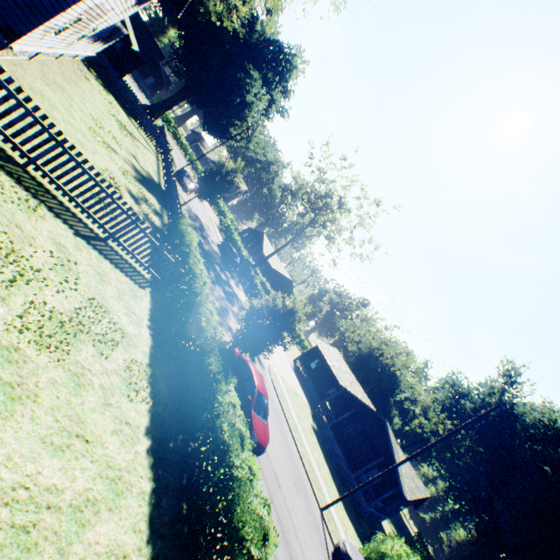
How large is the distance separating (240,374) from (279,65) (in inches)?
2138

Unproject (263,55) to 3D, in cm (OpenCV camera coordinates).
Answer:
(-243, -3364, 4197)

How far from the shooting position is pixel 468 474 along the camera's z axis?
46062 millimetres

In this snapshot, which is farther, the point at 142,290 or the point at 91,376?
the point at 142,290

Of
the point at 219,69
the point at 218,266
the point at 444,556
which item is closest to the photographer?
the point at 218,266

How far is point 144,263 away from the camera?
11938 mm

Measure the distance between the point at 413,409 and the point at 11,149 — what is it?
85865mm

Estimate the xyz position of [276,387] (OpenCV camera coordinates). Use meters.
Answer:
(-0.25, 8.77, 22.92)

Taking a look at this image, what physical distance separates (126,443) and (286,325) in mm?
8280

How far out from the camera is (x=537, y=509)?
3347 cm

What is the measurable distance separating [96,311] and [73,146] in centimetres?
536

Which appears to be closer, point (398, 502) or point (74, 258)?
point (74, 258)

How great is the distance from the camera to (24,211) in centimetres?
761

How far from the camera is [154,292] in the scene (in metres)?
12.1

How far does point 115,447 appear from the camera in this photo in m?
6.18

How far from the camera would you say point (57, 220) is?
8.73 meters

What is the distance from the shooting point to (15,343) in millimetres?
5418

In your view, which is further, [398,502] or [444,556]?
[444,556]

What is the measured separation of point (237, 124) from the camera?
4634 cm

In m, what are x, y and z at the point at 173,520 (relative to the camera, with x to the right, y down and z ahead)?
(-2.48, 5.60, 6.53)

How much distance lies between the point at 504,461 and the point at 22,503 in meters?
55.2

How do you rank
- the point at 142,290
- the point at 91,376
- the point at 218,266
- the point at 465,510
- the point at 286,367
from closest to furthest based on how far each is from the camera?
1. the point at 91,376
2. the point at 142,290
3. the point at 218,266
4. the point at 286,367
5. the point at 465,510

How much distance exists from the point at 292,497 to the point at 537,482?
138 ft
